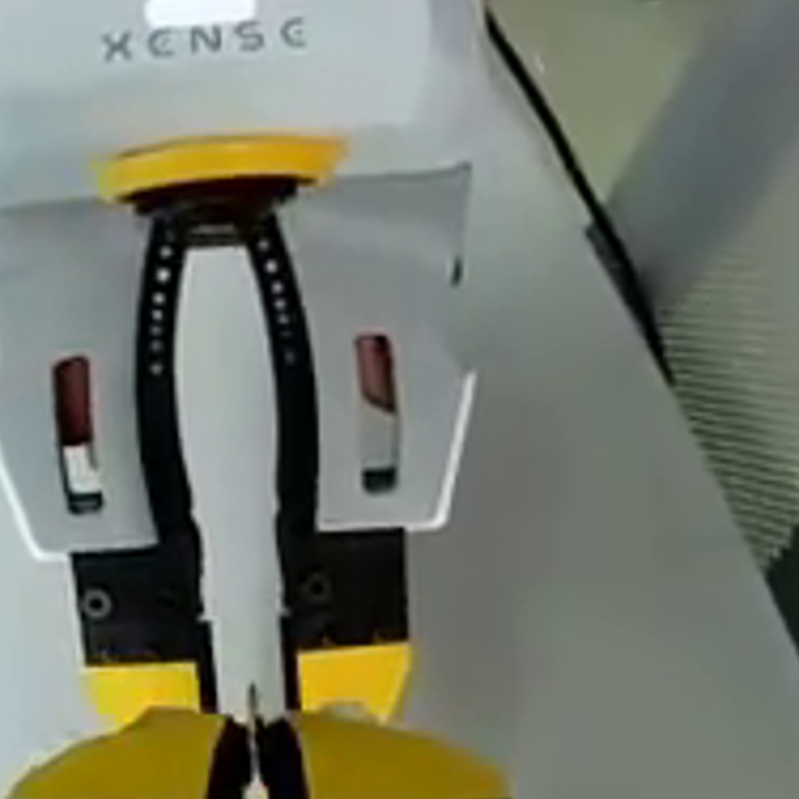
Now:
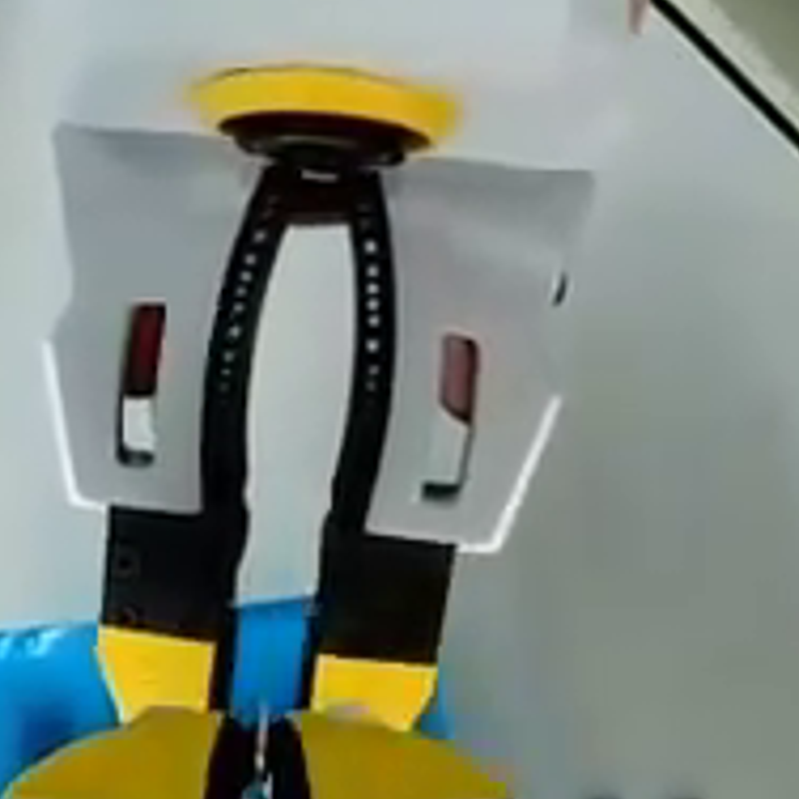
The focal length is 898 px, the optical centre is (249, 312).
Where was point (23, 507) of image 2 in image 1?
out of view
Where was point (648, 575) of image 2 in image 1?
hidden
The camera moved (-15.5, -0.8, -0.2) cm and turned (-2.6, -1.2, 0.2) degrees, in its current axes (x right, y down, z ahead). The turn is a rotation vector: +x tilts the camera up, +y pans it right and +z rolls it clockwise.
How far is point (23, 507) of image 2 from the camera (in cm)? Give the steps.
Match in image 1: out of view, so can't triangulate
Estimated depth ~ 28.5 cm
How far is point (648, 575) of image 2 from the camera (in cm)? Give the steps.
Match in image 1: hidden, so can't triangulate
Estimated depth ~ 24.4 cm
